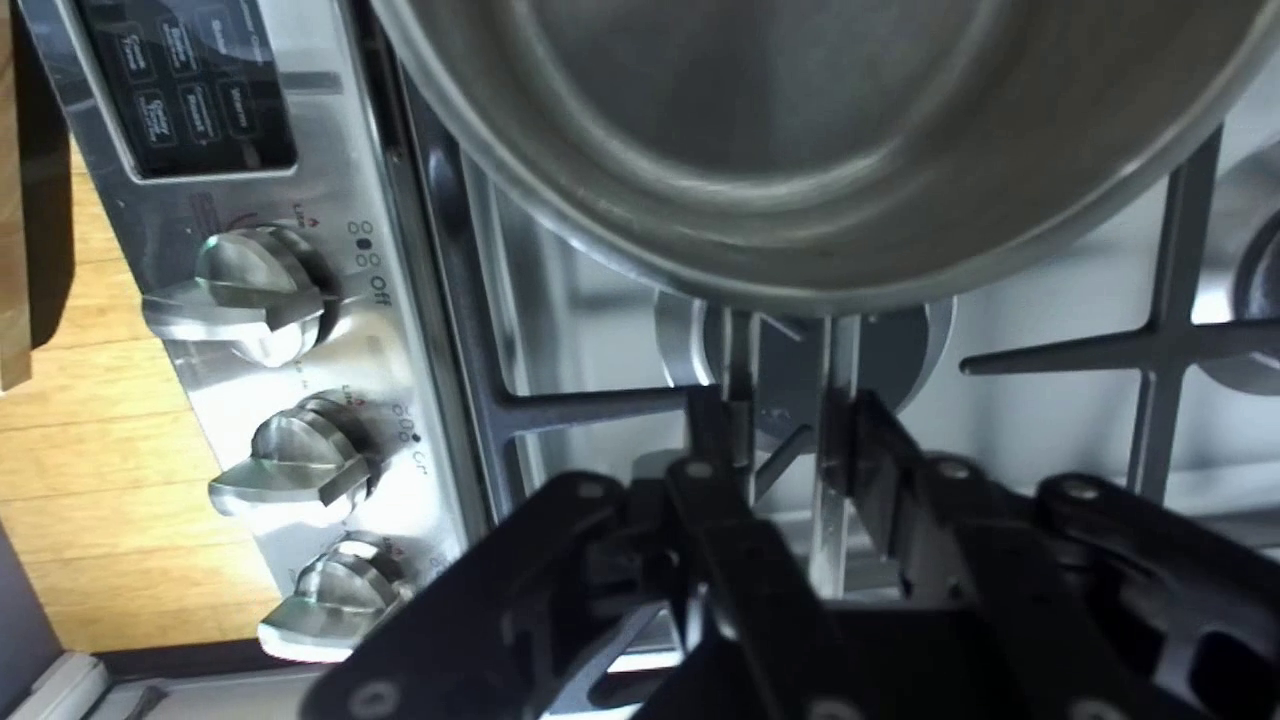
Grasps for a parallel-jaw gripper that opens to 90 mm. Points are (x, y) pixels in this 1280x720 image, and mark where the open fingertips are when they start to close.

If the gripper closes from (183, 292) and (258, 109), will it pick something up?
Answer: No

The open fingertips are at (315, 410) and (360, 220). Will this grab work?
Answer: No

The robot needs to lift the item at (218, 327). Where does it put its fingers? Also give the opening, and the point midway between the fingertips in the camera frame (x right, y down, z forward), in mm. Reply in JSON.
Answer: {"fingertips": [[215, 349], [304, 237]], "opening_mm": 71, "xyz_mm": [-143, -25, 272]}

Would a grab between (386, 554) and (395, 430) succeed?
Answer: No

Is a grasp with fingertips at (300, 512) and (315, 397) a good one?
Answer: Yes

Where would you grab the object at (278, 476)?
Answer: [[230, 423], [389, 506]]

